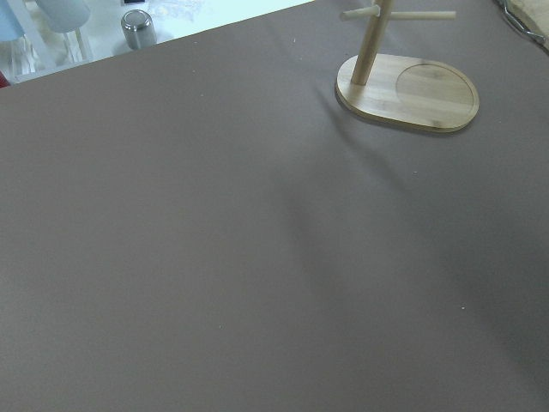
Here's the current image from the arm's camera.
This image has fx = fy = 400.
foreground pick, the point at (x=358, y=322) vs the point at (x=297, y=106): the point at (x=358, y=322)
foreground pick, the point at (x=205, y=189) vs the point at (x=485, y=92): the point at (x=205, y=189)
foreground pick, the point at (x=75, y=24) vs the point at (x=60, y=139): the point at (x=60, y=139)
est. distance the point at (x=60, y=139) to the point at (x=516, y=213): 62.4 centimeters
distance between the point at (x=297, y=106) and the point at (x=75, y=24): 41.3 centimeters
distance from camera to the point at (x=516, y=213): 53.1 centimeters
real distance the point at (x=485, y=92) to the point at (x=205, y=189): 46.3 centimeters
